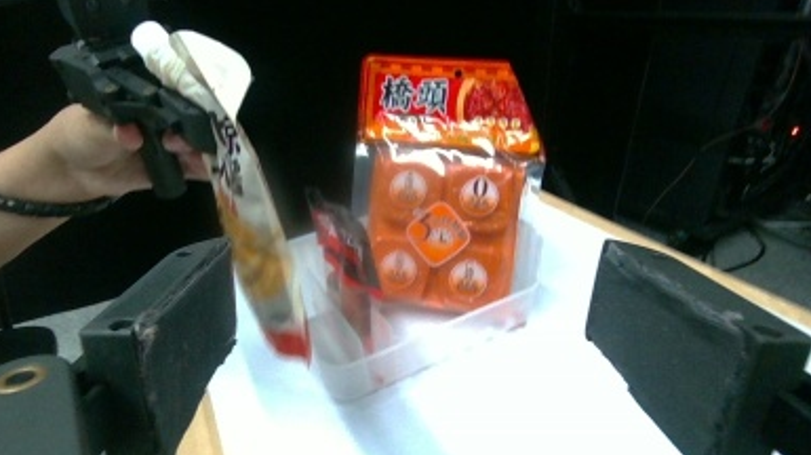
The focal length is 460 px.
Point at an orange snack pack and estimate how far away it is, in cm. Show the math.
Pixel: (449, 137)
Edge pixels: (443, 308), (454, 59)
Size in pixels = √((454 − 443)² + (308 − 59)²) = 249 px
Physical size ≈ 24.0 cm
Depth = focal length × physical size / size in pixels = 460 × 24.0 / 249 = 44.3 cm
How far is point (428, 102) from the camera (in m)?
0.45
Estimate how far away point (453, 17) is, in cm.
131.6
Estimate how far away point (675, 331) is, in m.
0.07
